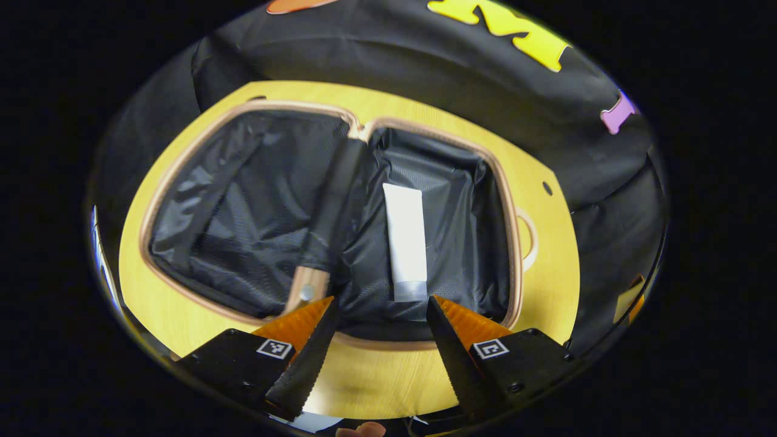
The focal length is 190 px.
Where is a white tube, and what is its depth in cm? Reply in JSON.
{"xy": [403, 198], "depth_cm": 25.2}
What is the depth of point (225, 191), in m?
0.152
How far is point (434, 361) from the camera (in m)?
0.195
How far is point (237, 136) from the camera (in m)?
0.175
